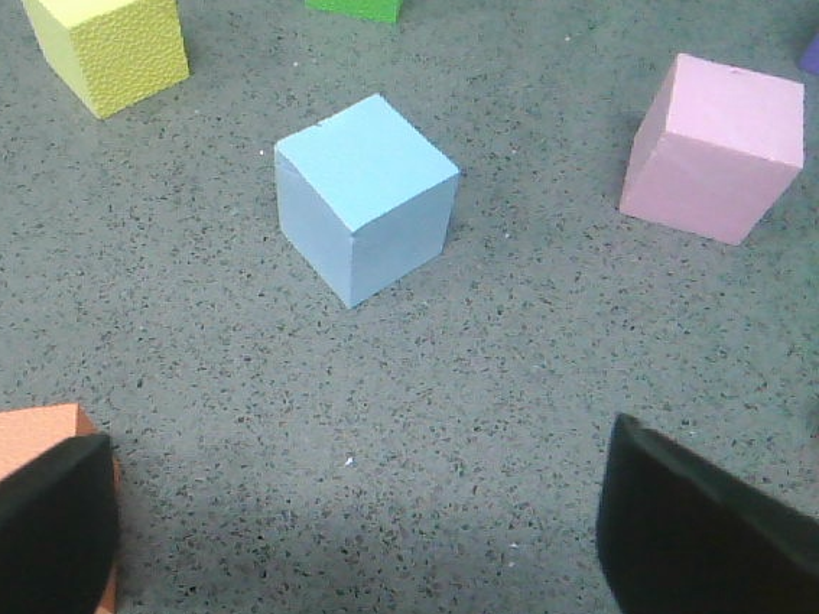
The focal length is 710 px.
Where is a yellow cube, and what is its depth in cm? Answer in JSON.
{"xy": [117, 52], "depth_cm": 37.6}
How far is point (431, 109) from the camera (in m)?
0.416
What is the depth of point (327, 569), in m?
0.276
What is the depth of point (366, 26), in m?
0.452
